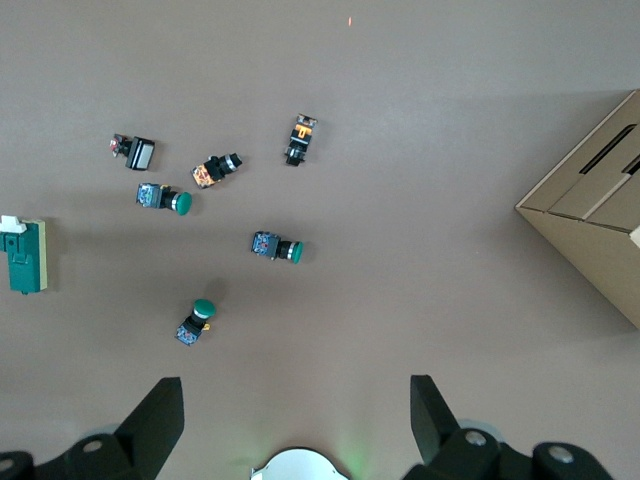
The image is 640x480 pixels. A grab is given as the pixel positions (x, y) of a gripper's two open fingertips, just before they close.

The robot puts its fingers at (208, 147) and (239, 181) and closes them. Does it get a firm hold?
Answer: Yes

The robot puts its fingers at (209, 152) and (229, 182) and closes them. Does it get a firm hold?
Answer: Yes

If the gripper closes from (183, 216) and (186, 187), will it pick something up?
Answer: Yes

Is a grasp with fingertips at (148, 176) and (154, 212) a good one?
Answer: Yes

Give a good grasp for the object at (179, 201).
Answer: [[165, 212], [170, 180]]

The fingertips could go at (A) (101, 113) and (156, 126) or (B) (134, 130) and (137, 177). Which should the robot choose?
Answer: B

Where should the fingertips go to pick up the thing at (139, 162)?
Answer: [[132, 126], [142, 179]]

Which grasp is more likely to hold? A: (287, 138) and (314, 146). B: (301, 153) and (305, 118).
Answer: A

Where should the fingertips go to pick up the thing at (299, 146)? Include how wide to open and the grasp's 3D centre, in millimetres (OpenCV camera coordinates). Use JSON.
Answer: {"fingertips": [[286, 137], [315, 148]], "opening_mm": 49, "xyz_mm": [-34, -154, 605]}

